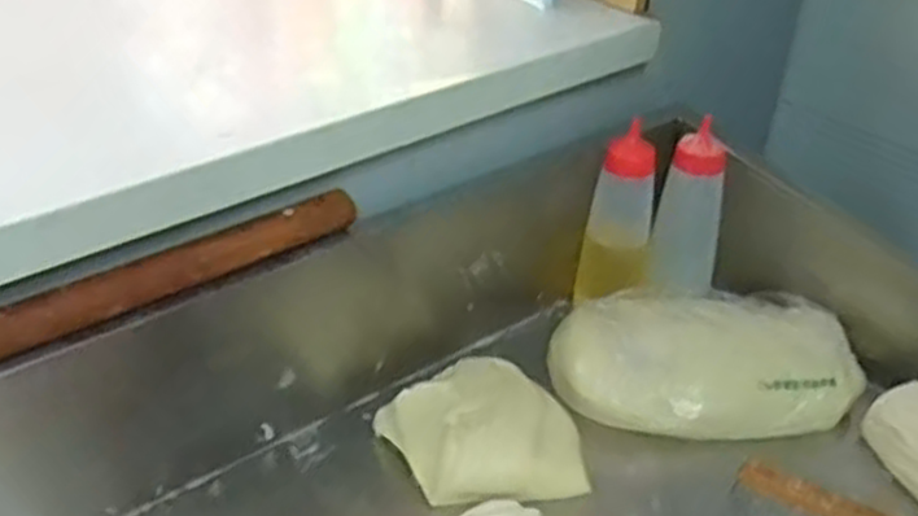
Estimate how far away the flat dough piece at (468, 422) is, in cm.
82.5
